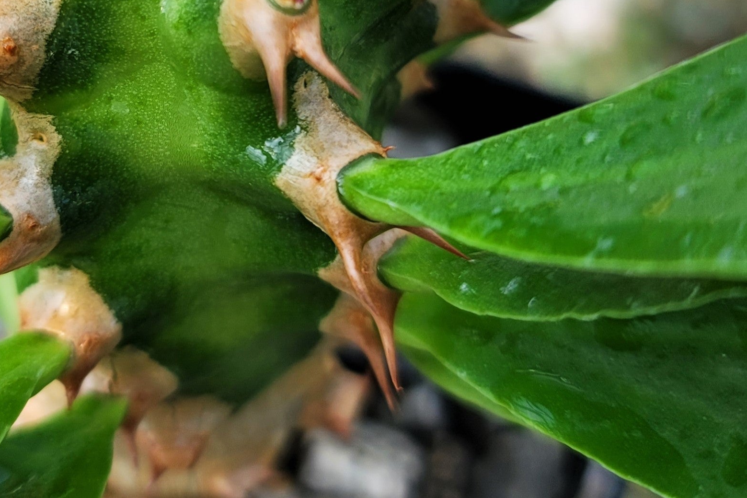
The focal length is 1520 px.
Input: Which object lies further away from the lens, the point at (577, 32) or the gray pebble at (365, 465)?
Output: point at (577, 32)
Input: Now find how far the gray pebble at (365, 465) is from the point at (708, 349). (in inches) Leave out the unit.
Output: 1.9
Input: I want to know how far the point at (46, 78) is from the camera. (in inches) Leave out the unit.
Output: 4.2
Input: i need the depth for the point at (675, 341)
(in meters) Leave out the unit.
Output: 0.107
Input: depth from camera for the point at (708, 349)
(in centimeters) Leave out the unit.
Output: 10.6
